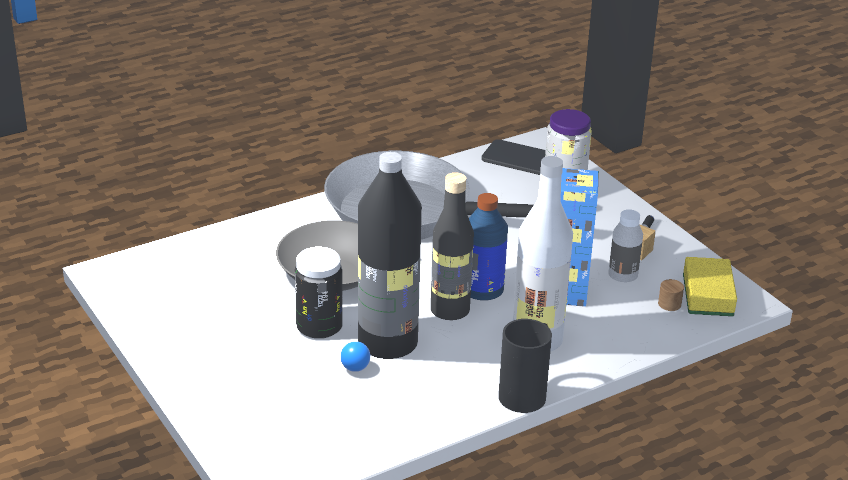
Along the optical axis, what's the offset from the bottle at (452, 254) to pixel (96, 170)? -> 159 cm.
Could you tell me how far apart pixel (599, 58) and the cylinder at (671, 295) really are? -> 168 cm.
What's the depth to the cylinder at (671, 295)? -> 223 cm.
